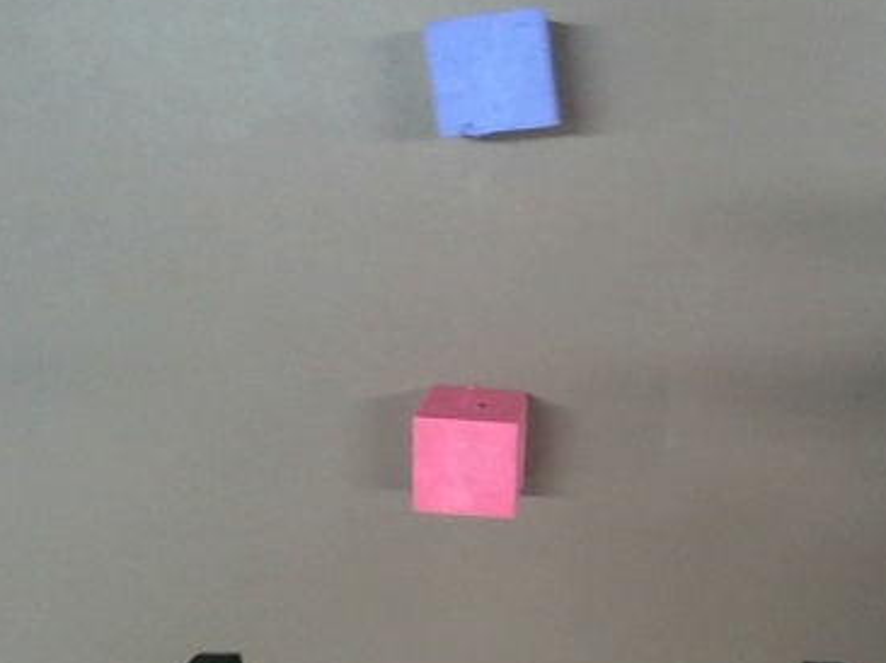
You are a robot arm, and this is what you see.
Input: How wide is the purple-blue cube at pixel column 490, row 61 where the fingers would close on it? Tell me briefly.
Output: Probably around 0.064 m.
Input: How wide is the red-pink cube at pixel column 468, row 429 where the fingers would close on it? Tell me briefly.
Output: Probably around 0.063 m.
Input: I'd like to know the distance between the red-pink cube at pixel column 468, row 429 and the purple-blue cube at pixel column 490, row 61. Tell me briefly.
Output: Estimated: 0.201 m.
